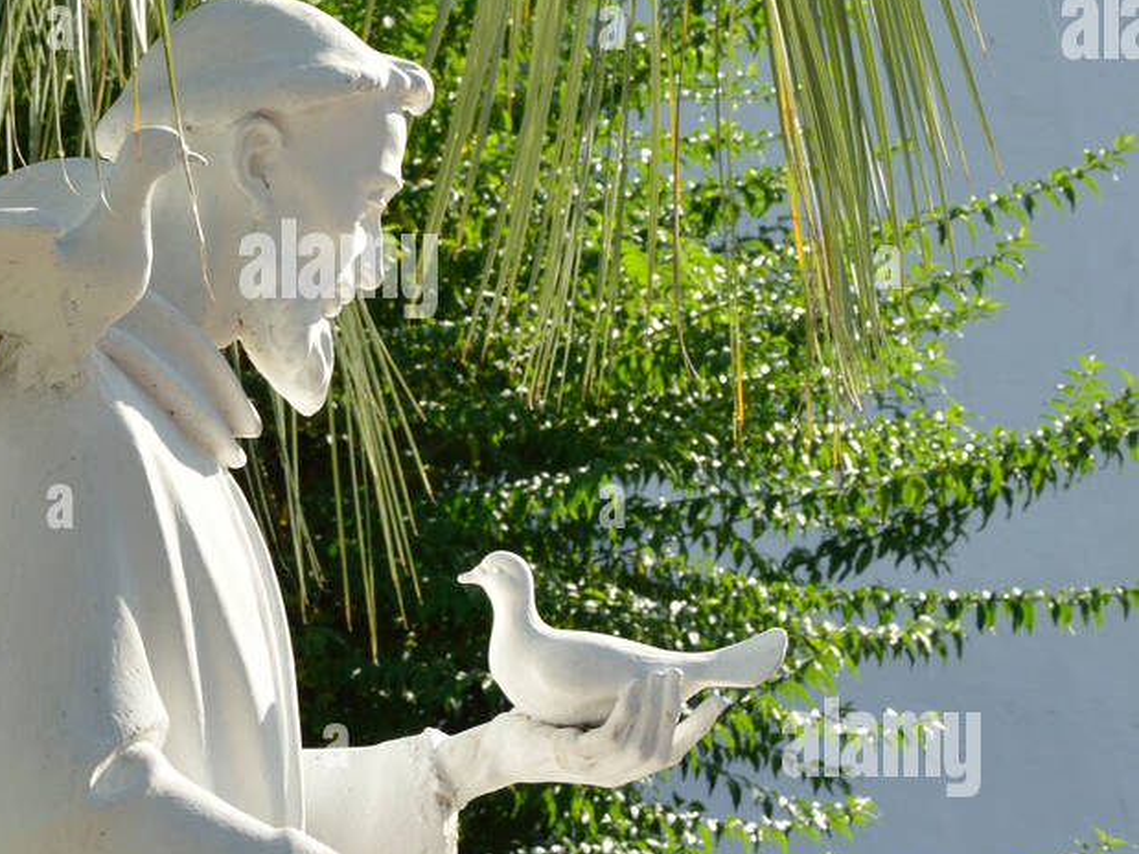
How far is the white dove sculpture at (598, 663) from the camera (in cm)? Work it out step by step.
Endpoints: (457, 579), (778, 671)
Physical span ≈ 22.4 cm
Apparent span = √((778 − 457)² + (671 − 579)²) = 334 px
Focal length ≈ 7950 px
Distance from the camera = focal length × physical span / apparent span = 7950 × 22.4 / 334 = 533.2 cm
